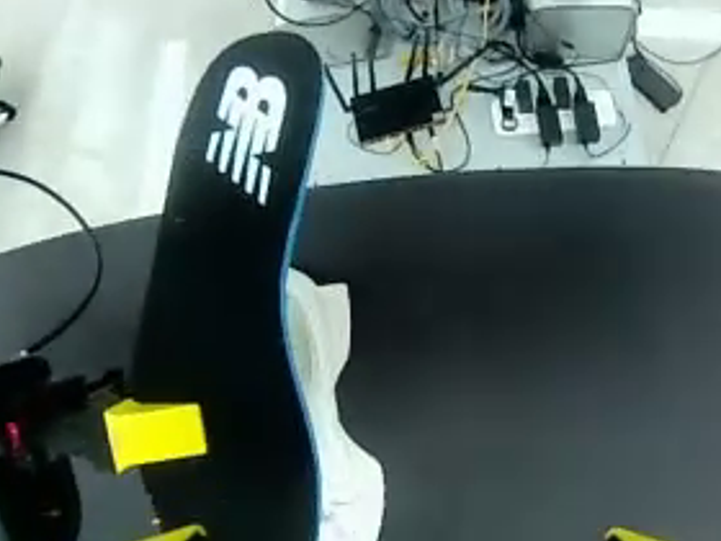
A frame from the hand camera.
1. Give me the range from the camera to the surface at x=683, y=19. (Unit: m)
1.18 meters
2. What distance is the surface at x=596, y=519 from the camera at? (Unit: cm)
42 centimeters
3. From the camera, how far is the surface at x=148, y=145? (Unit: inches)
61 inches
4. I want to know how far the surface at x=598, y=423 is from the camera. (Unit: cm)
43 centimeters
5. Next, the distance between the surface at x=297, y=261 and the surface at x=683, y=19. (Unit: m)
1.32 meters
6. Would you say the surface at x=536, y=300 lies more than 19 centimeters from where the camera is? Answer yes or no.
Yes
